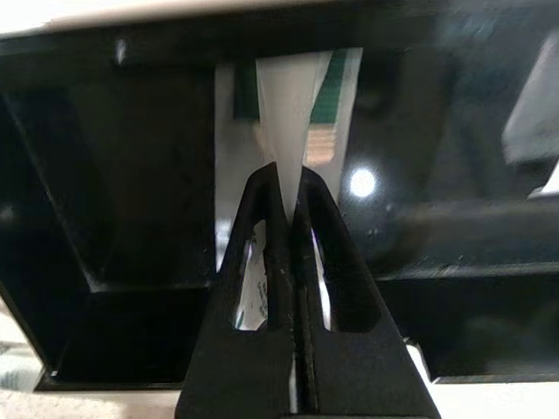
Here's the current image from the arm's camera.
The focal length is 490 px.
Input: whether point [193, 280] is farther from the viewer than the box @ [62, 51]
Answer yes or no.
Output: Yes.
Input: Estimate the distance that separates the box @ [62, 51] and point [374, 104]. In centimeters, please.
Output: 9.4 cm.
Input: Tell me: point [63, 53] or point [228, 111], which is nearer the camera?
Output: Point [63, 53].
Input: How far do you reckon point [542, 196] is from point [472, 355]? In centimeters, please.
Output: 5.7 cm.
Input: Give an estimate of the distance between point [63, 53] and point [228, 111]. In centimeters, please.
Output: 7.1 cm.
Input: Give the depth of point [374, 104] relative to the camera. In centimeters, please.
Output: 15.1 cm.
